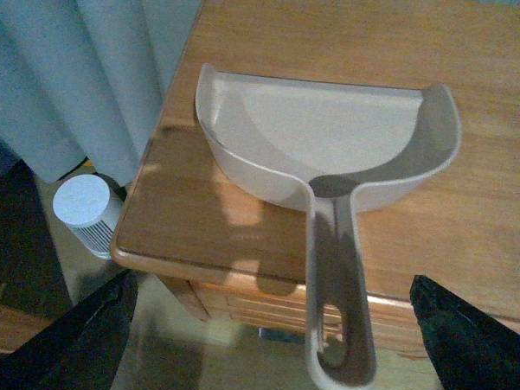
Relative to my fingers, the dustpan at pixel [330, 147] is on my right.
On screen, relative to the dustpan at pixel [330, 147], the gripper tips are lower.
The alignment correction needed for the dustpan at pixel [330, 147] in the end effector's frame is 7.3 cm to the right and 3.8 cm down.
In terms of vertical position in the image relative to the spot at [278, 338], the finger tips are further up.
